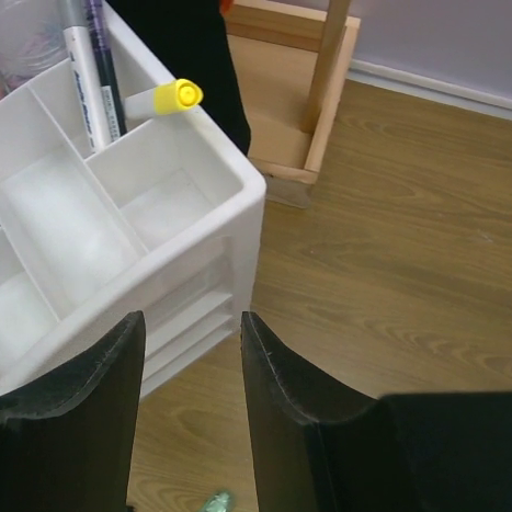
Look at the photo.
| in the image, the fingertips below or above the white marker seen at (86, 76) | below |
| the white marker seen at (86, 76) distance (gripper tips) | 6.2 inches |
